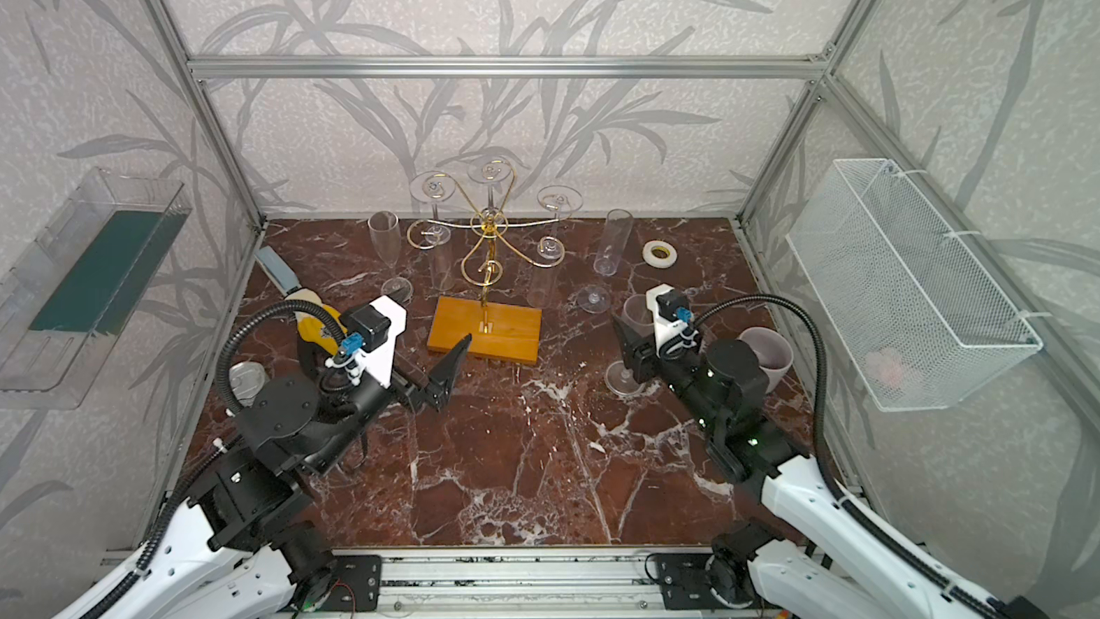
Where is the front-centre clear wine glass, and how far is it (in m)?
(617, 223), 0.915 m
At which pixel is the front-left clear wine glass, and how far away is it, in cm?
(385, 226), 94.2 cm
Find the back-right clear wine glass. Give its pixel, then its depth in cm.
(560, 201), 80.2 cm
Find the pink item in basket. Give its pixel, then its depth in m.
(889, 372), 0.742 m
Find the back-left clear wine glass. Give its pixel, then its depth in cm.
(433, 188), 80.1 cm
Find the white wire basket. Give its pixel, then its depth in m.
(932, 329), 0.625 m
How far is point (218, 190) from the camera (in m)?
1.13
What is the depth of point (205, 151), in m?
1.07
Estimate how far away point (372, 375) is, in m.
0.53
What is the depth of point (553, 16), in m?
0.93
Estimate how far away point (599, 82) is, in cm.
102.6
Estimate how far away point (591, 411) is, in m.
0.93
